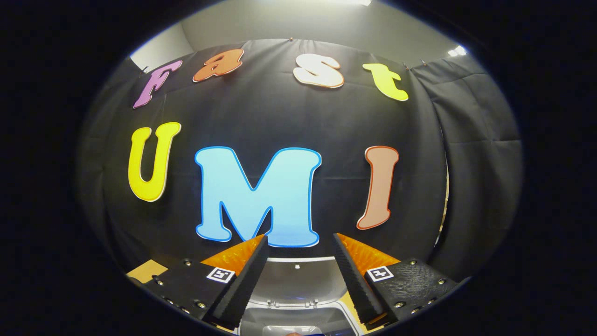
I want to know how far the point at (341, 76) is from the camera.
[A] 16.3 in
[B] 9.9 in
A
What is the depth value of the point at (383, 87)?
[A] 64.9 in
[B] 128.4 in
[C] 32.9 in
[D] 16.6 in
D
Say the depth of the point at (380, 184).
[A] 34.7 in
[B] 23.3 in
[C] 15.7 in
C
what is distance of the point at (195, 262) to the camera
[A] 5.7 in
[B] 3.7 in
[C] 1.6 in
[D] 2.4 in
D
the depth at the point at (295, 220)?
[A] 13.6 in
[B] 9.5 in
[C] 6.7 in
A
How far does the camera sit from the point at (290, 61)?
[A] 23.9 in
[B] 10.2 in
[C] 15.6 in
C
